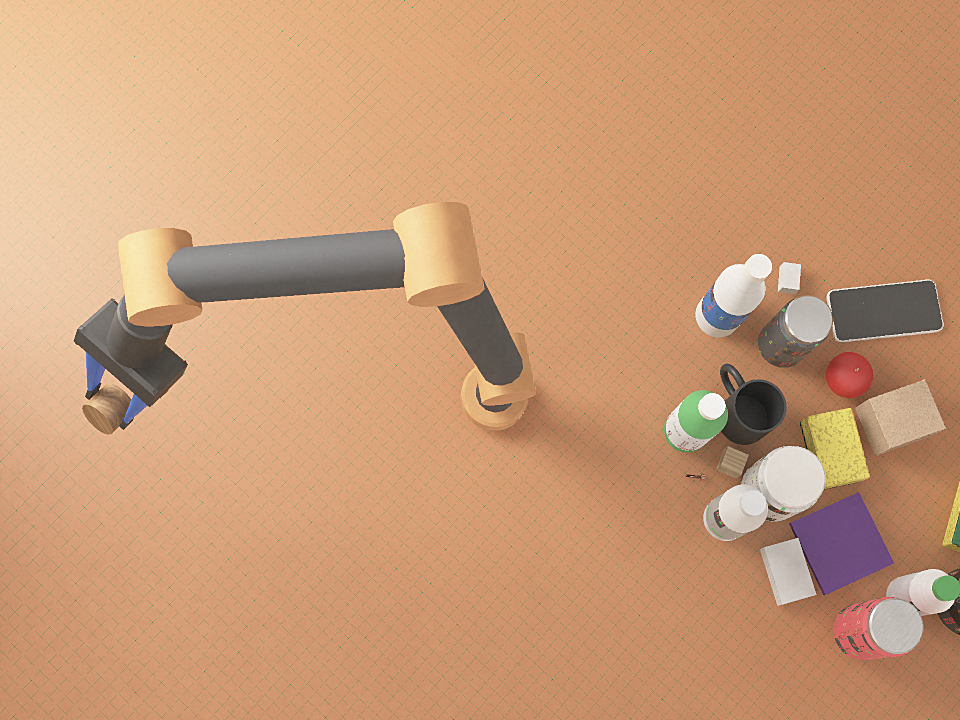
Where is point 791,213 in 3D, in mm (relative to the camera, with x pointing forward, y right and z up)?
(2047, 421, 198)

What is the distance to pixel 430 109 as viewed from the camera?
6.725 feet

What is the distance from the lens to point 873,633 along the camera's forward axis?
178.0 cm

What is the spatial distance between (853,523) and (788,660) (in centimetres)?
19.5

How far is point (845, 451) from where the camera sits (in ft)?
6.352

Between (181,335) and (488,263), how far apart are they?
41.2cm

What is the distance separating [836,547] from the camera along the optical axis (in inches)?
76.35

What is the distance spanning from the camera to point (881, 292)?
202.1cm

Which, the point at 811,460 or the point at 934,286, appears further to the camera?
the point at 934,286

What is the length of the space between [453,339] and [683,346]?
0.996 ft

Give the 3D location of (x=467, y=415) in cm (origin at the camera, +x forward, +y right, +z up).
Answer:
(194.4, -1.6, -7.1)

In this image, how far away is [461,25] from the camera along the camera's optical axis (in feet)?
6.824

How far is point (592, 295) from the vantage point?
2005 millimetres

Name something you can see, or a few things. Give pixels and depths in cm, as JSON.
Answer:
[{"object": "bottle", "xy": [926, 590], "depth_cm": 181.8}, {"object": "mug", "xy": [751, 407], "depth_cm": 197.9}]

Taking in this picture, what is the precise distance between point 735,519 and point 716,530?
8.2cm

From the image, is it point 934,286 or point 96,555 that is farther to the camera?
point 934,286

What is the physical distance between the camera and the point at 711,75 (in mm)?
2085
